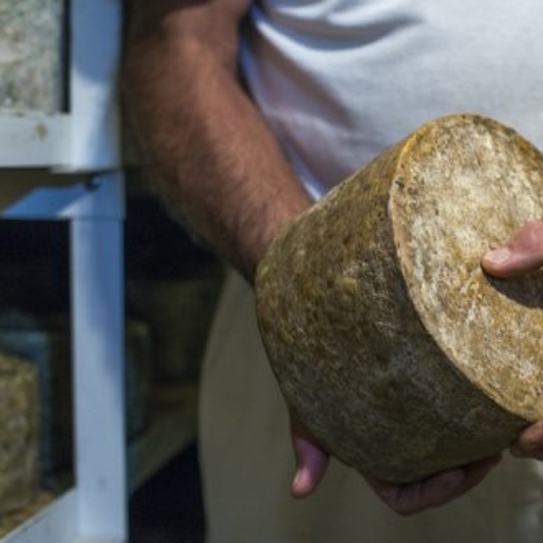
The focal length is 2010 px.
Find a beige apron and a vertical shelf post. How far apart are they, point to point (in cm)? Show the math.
Beige apron: at (517, 499), depth ≈ 154.3 cm
Vertical shelf post: at (99, 362), depth ≈ 154.5 cm
Offset in the image plane ≈ 33.8 cm
Depth offset = 154.5 - 154.3 = 0.2 cm
Distance = √(offset in the image plane² + depth offset²) = √(33.8² + 0.2²) = 33.8 cm
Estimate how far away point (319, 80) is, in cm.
150.1
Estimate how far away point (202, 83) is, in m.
1.484
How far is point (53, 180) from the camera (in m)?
1.495
